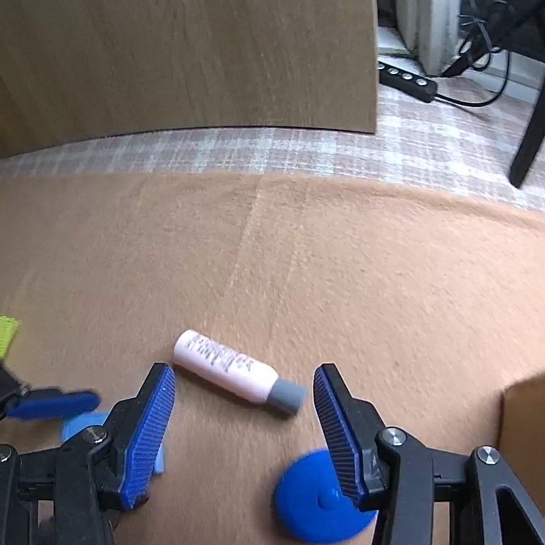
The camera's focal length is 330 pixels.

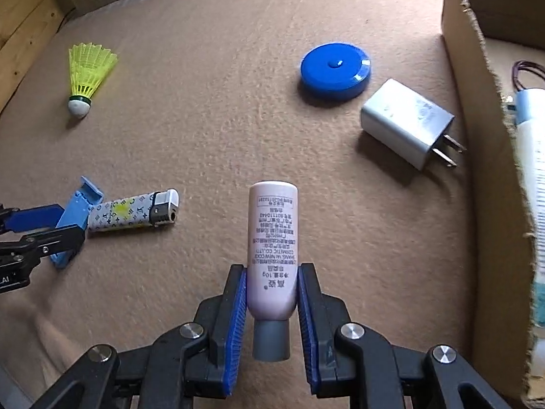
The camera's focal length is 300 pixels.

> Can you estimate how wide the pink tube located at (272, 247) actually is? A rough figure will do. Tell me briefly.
Around 20 millimeters, I'd say.
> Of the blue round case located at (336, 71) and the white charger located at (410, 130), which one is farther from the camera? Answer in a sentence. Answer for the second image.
The blue round case is further away.
